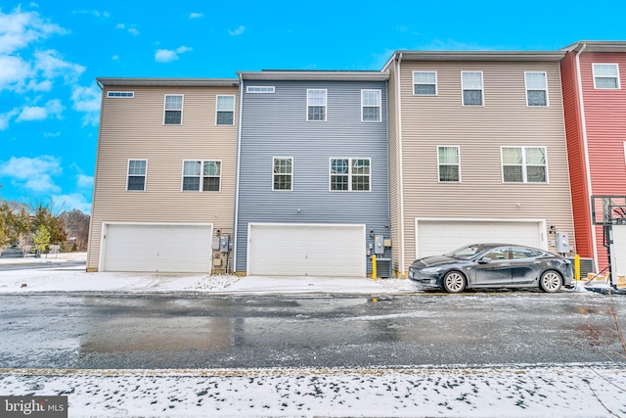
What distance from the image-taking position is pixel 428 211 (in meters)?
12.4

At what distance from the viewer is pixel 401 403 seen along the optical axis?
2689 millimetres

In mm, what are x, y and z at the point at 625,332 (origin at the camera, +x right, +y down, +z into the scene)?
(5080, 2003, 5129)

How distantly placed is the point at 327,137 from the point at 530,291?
9205 mm

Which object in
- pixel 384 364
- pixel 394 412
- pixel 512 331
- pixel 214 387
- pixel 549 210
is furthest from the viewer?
pixel 549 210

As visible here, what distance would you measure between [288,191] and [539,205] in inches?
395

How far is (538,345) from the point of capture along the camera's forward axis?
14.5ft

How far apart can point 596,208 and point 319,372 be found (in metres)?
13.2

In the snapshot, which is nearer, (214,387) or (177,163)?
(214,387)

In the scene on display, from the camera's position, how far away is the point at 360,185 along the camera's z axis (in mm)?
13539

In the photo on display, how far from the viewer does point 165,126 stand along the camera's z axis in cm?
1422

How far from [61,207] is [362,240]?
47136 mm

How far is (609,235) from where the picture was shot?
9.55 meters

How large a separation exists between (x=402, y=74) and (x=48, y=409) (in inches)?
550

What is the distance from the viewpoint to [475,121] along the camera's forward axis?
12844 mm

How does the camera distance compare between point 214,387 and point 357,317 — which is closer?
point 214,387

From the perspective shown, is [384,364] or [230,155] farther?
[230,155]

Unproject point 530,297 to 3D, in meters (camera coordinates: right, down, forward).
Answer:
(5.74, 2.32, 8.32)

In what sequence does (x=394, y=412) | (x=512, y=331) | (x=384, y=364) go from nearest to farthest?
(x=394, y=412) → (x=384, y=364) → (x=512, y=331)

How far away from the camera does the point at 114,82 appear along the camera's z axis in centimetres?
1434

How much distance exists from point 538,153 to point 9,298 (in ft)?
59.9

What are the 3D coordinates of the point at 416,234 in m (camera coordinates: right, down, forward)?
(4.00, 0.99, 12.24)

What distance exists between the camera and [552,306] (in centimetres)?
704
